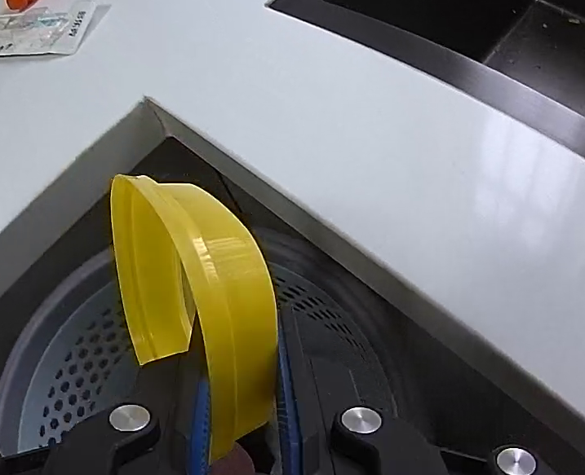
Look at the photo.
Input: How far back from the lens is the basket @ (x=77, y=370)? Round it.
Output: Approximately 33 cm.
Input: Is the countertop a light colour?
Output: Yes, it's white.
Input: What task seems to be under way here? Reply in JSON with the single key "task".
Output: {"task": "Moving a yellow plastic item into or out of a round grey container with holes"}
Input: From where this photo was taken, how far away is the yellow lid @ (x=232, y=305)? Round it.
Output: Approximately 10 cm.
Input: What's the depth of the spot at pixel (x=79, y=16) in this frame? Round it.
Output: Approximately 34 cm.
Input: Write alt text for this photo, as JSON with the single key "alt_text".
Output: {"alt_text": "A gripper holds a curved yellow plastic item above a round grey container with holes, beside a white countertop."}
